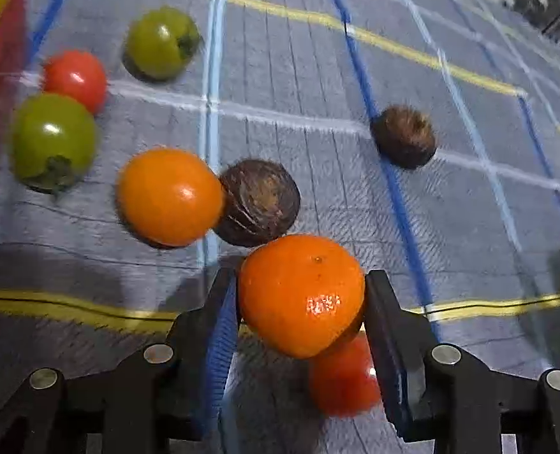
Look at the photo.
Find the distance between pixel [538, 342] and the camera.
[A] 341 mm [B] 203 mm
B
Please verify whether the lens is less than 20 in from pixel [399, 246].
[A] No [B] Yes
B
